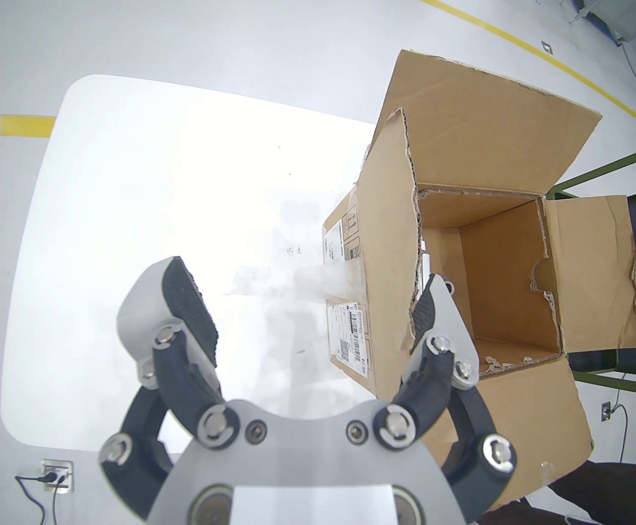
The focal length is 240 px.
How far would I have to move to get from the spot at pixel (282, 189) to the spot at pixel (339, 320) in a straight line (inches)?
Taking depth into account, the spot at pixel (282, 189) and the spot at pixel (339, 320) are 9.5 inches apart.
Which of the spot at pixel (366, 116) or the spot at pixel (278, 173) is the shorter distance from the camera?
Of the spot at pixel (278, 173) and the spot at pixel (366, 116), the one nearer the lens is the spot at pixel (278, 173).
Which one is farther, camera-wise: the spot at pixel (373, 281) or the spot at pixel (116, 46)?
Between the spot at pixel (373, 281) and the spot at pixel (116, 46), the more distant from the lens is the spot at pixel (116, 46).
For my depth test, please say which of the spot at pixel (282, 189) and the spot at pixel (339, 320) is the farther object.
Of the spot at pixel (282, 189) and the spot at pixel (339, 320), the camera is farther from the spot at pixel (282, 189).
What's the camera depth reading for the spot at pixel (238, 291) (inches)?
The photo places the spot at pixel (238, 291) at a depth of 14.8 inches.
